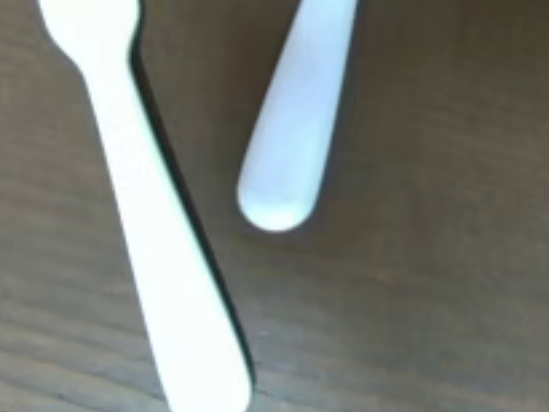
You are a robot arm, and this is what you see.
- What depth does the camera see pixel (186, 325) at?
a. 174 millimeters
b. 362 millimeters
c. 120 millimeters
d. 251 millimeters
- d.
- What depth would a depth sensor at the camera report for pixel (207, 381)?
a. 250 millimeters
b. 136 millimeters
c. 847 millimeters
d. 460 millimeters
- a.
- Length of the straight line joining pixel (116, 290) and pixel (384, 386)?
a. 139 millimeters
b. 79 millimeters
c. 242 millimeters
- b.
